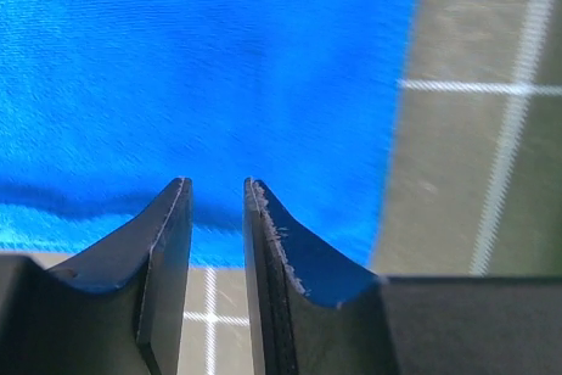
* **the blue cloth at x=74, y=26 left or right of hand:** Left
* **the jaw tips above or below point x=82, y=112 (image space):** Below
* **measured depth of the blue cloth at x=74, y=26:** 170 mm
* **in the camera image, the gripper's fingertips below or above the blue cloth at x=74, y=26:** Below
